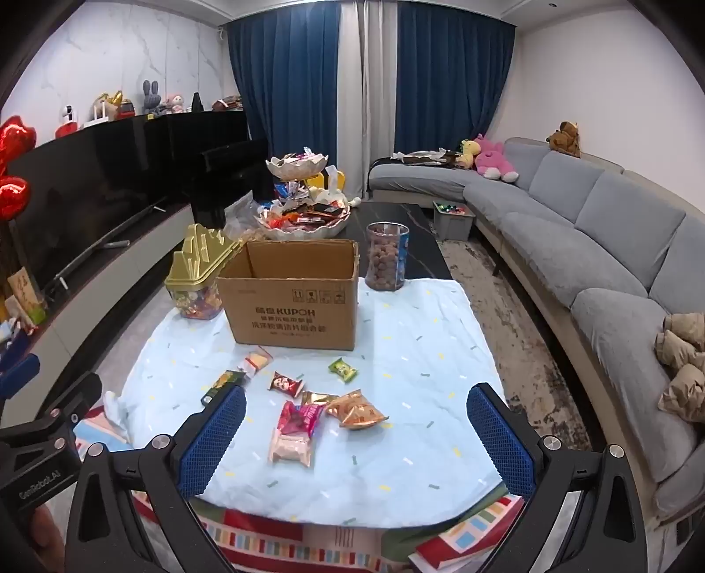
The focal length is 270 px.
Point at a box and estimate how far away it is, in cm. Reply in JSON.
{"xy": [293, 300], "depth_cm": 41.9}
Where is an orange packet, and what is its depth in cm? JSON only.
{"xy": [358, 410], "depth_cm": 34.3}
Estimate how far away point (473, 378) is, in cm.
42.4
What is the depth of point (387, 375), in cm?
43.9
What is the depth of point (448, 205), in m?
1.921
